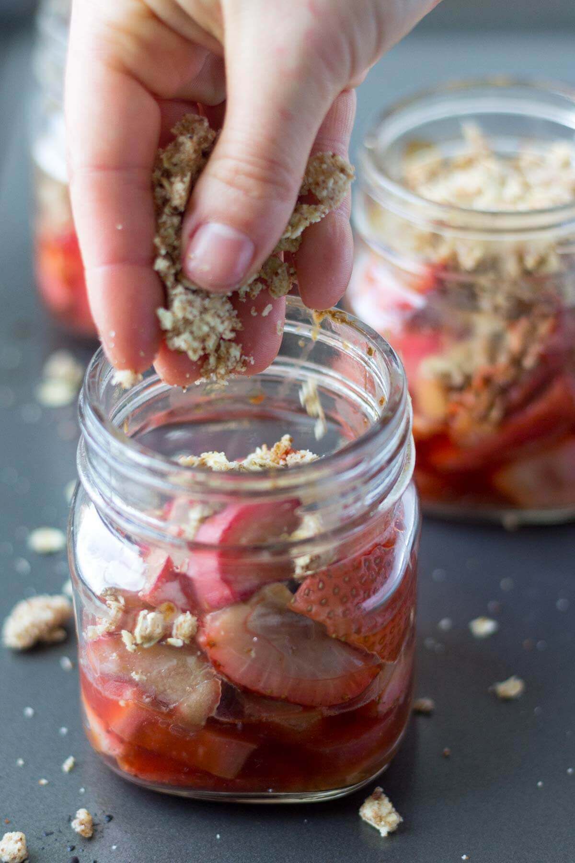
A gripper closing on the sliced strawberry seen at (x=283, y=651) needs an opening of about 2.0 centimetres.
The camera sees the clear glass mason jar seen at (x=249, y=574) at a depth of 29.9 centimetres.
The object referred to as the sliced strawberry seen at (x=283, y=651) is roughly 3.4 centimetres long.
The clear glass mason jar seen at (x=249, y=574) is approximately 6.8 centimetres in width.
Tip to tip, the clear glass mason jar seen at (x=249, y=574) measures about 10.1 centimetres.
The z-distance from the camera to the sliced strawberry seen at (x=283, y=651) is 29.9 centimetres.
